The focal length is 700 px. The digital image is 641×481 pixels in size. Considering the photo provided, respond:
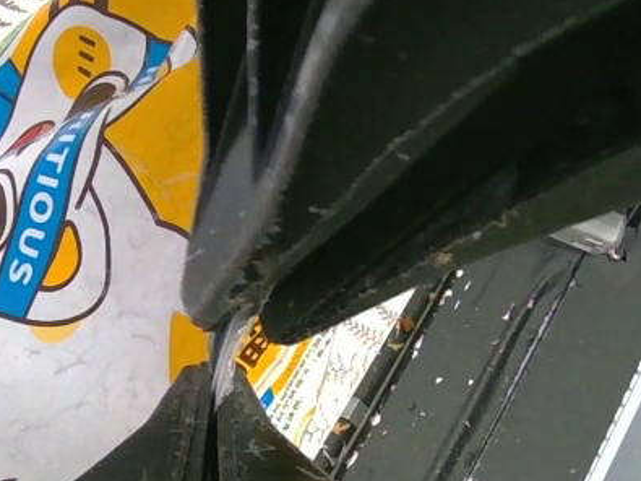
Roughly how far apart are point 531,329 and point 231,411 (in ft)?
1.114

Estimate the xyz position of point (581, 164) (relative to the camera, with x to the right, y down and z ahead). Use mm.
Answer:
(25, -7, 73)

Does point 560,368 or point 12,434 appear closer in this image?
point 12,434

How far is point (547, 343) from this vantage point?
0.422 m

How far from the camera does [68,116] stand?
0.732 ft

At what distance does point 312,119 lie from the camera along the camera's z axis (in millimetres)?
64

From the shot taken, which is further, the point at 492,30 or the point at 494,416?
the point at 494,416

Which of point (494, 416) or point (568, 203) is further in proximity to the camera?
point (494, 416)

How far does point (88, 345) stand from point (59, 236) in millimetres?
30

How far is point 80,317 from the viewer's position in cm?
17.5

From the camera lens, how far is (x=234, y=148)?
0.314ft

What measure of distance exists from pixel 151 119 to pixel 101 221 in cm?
2.9

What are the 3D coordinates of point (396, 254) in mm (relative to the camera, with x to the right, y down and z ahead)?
(10, 2, 93)

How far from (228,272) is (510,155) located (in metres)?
0.037

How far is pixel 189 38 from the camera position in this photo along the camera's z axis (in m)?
0.201

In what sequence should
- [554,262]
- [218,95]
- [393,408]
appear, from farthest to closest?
[554,262], [393,408], [218,95]

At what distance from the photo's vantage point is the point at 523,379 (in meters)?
0.413

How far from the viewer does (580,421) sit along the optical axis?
1.354 feet

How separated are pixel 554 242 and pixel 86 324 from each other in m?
0.332

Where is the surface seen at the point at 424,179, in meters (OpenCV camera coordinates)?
(0.012, -0.007, 0.089)

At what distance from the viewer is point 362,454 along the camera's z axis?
15.08 inches

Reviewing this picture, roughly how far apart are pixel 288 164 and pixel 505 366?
1.206ft

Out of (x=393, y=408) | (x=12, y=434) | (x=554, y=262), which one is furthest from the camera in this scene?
(x=554, y=262)
